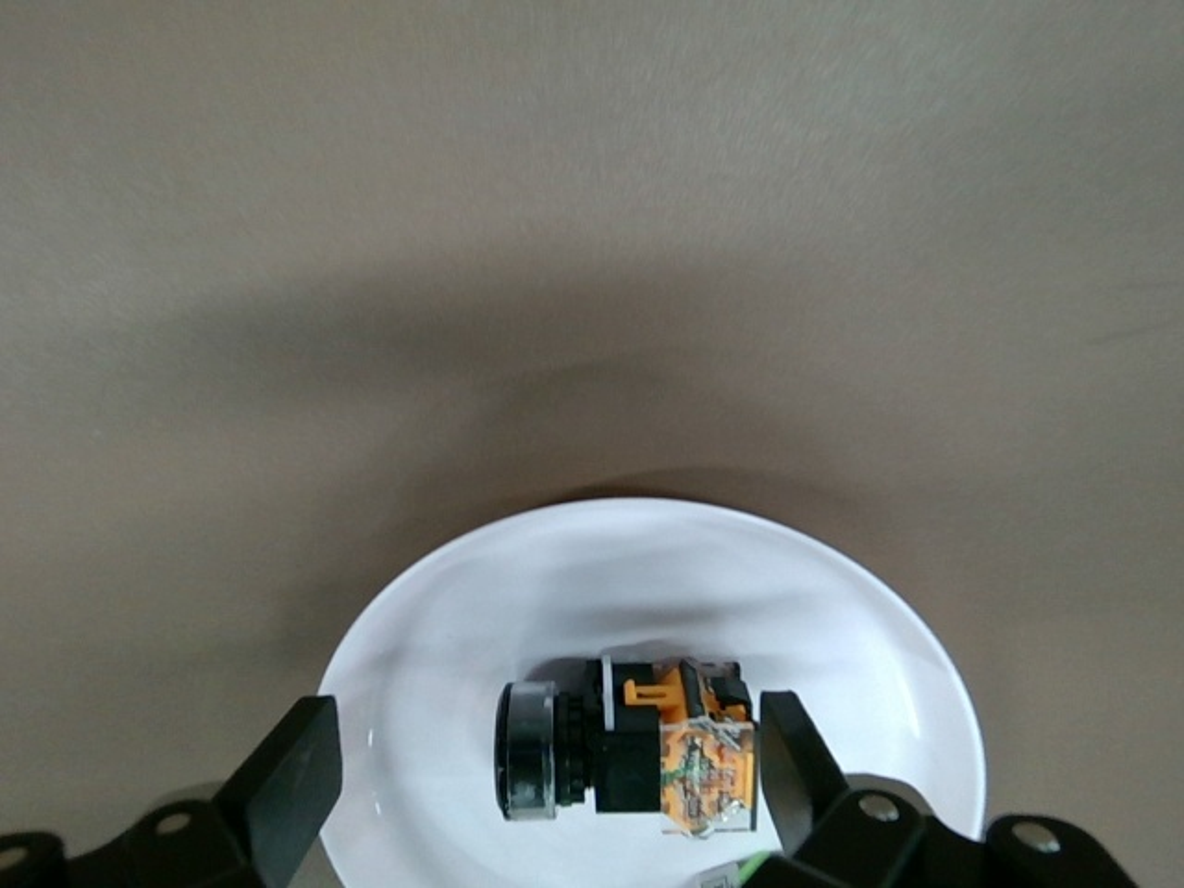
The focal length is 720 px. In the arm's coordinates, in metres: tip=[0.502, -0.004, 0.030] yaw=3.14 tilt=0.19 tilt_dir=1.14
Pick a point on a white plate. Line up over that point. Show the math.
White plate: pixel (552, 587)
Where the gripper would land: (565, 628)
Gap right in the image ≈ -0.003 m
Gap up in the image ≈ 0.013 m
Image right, in the arm's axes = (cos(yaw), sin(yaw)) = (cos(3.14), sin(3.14)) = (-1.000, 0.002)
Image up, in the arm's axes = (-sin(yaw), cos(yaw)) = (-0.002, -1.000)
Move = gap right · image right + gap up · image up = -0.003 · (-1.000, 0.002) + 0.013 · (-0.002, -1.000) = (0.003, -0.013) m
Target = tip + move = (0.502, -0.004) + (0.003, -0.013) = (0.505, -0.017) m
Length of the move = √(0.003² + (-0.013)²) = 0.013 m
Lined up already (within 0.02 m)? 0.013 < 0.02, so yes
